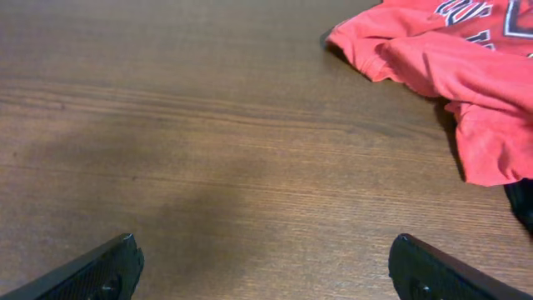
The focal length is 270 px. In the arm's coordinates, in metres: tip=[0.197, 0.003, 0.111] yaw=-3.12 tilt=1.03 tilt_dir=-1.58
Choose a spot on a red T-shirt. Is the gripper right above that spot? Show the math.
Red T-shirt: at (448, 46)
Spot straight below the gripper: (254, 291)
Offset right in the picture ~ 0.218 m
Offset up in the picture ~ 0.253 m
Picture right, in the arm's axes = (cos(yaw), sin(yaw)) = (cos(-3.12), sin(-3.12)) = (-1.000, -0.022)
Picture up, in the arm's axes = (-sin(yaw), cos(yaw)) = (0.022, -1.000)
Move = offset right * picture right + offset up * picture up = 0.218 * (-1.000, -0.022) + 0.253 * (0.022, -1.000) = (-0.212, -0.258) m
New position = tip + move = (0.197, 0.003) + (-0.212, -0.258) = (-0.015, -0.255) m
Distance to move = sqrt((-0.212)**2 + (-0.258)**2) = 0.334 m
Lined up (within 0.02 m)? 0.334 >= 0.02, so no
